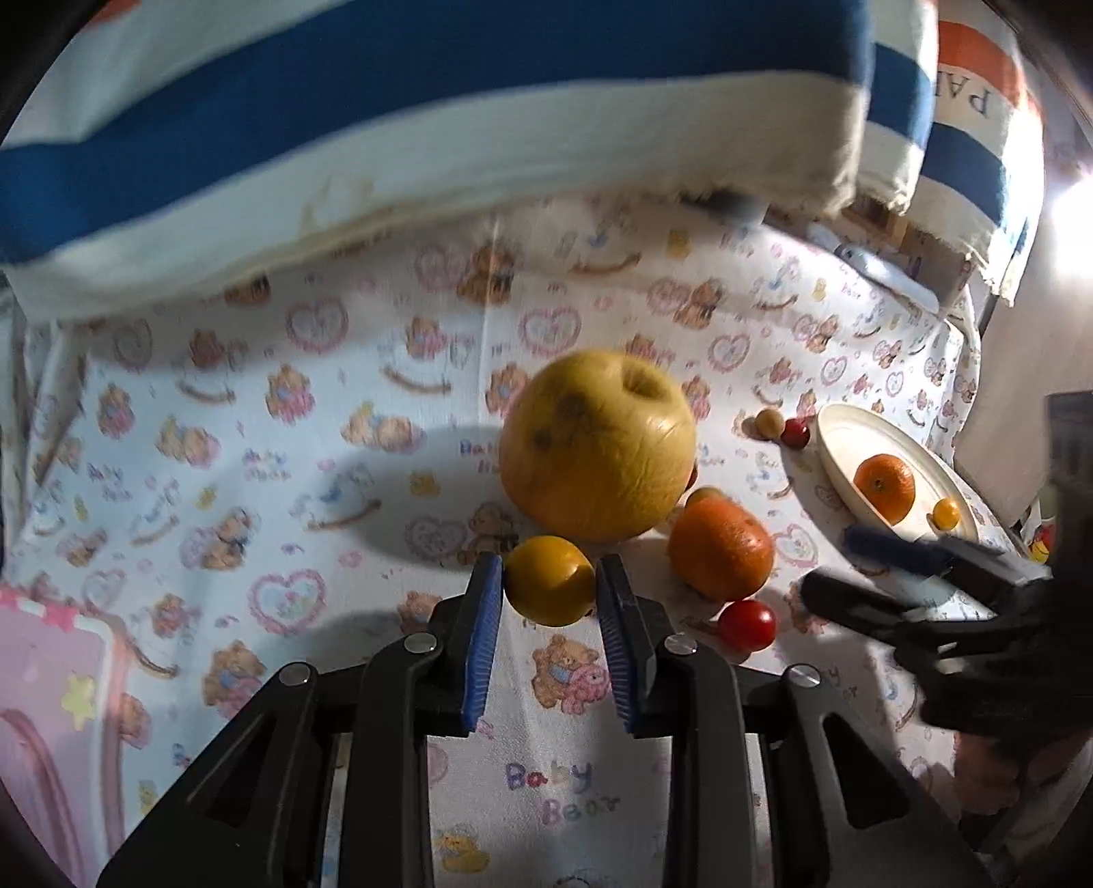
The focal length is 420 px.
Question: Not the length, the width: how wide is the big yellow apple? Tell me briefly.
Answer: About 8.3 centimetres, judging by the image.

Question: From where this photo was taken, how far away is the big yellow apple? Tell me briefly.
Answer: I'd say 15.3 centimetres.

